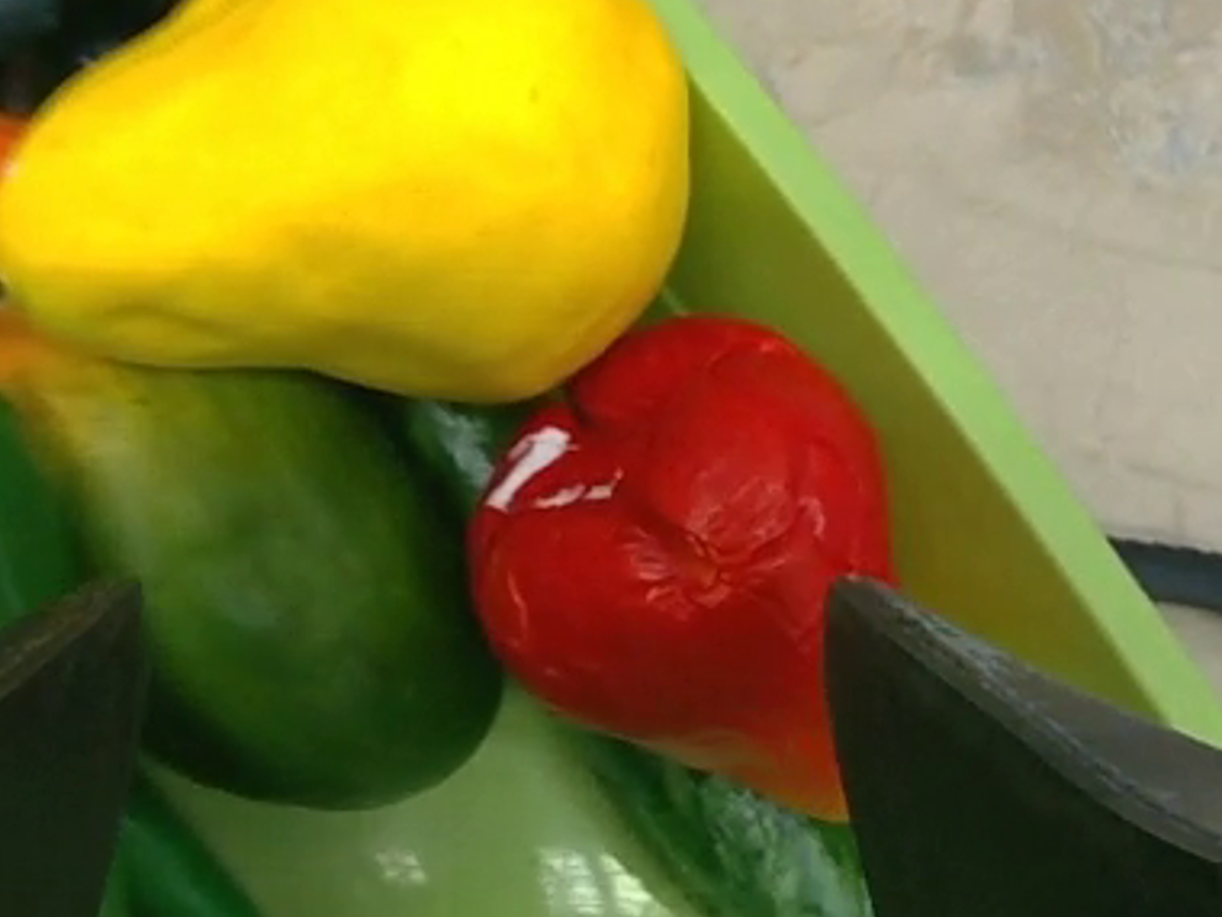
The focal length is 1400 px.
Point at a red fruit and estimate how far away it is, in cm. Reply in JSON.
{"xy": [670, 529], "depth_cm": 16.9}
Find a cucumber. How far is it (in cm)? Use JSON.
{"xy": [754, 860], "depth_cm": 21.0}
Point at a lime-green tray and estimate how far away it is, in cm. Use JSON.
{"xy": [471, 905], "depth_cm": 22.2}
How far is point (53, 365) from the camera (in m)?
0.18
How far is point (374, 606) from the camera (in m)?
0.19
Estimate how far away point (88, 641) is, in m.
0.12
